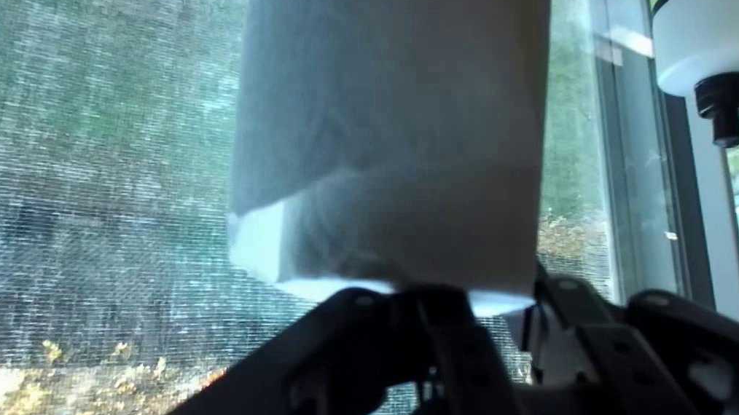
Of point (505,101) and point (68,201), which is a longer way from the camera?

point (68,201)

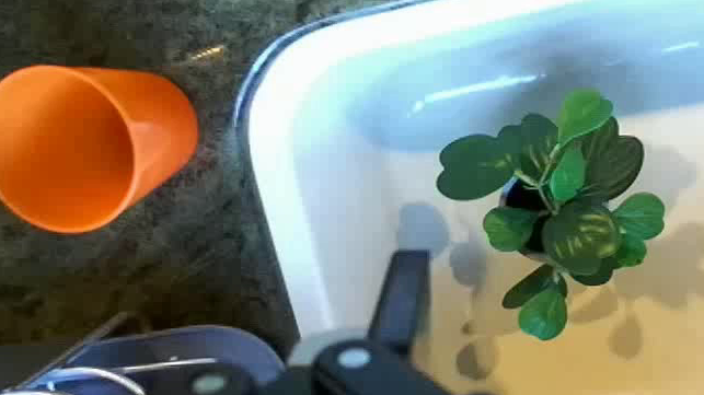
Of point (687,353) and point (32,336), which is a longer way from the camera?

point (32,336)

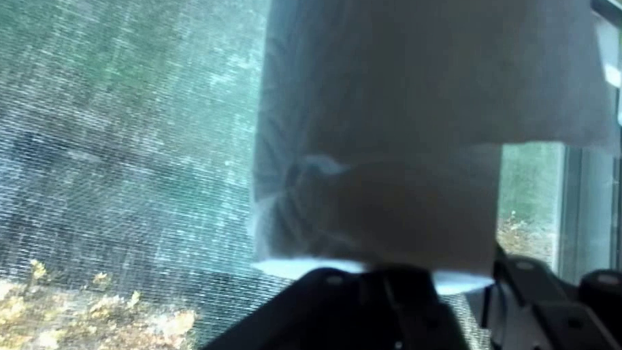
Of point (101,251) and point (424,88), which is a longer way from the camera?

point (101,251)

